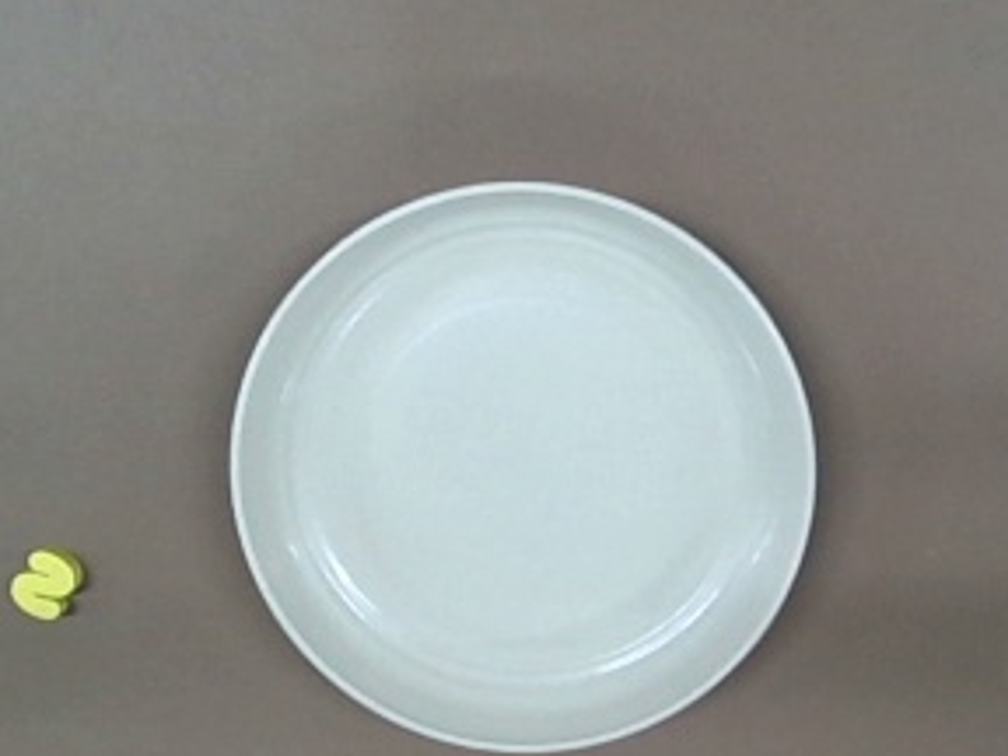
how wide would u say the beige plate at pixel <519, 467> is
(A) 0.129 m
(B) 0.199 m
(B)
